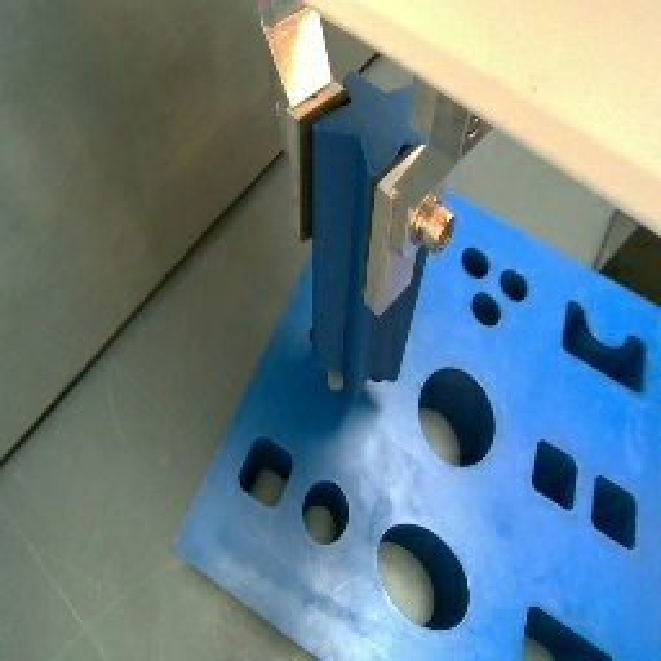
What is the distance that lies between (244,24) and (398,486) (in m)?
0.28

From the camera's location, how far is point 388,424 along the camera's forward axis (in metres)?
0.22

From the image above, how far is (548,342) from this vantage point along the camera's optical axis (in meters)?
0.24

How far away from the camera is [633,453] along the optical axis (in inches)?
8.78

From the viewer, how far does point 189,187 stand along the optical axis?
0.961 ft

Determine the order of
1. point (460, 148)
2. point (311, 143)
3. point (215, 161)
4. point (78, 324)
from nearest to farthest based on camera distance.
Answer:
point (460, 148), point (311, 143), point (78, 324), point (215, 161)

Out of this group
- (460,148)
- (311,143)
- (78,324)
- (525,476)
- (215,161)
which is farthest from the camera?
(215,161)

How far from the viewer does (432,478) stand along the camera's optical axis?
207mm

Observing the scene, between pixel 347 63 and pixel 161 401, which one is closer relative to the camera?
pixel 161 401

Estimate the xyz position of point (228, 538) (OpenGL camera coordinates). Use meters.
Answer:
(-0.044, -0.072, -0.188)

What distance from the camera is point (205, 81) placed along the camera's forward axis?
0.957 ft

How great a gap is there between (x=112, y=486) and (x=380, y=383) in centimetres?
16.5

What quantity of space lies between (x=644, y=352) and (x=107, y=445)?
0.34 meters

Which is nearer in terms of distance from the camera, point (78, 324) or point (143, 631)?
point (143, 631)

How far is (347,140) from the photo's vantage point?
0.13m

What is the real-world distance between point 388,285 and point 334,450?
0.313 ft

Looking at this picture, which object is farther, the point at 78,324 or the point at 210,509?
the point at 78,324

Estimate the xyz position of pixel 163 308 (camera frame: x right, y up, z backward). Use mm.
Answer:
(-112, 13, -285)

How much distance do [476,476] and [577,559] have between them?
0.06 metres

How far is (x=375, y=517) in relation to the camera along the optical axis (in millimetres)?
198

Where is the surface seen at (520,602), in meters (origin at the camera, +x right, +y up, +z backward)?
(0.094, -0.096, -0.190)

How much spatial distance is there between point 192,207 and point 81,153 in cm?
7.4

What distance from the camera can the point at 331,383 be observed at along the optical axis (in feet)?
0.72
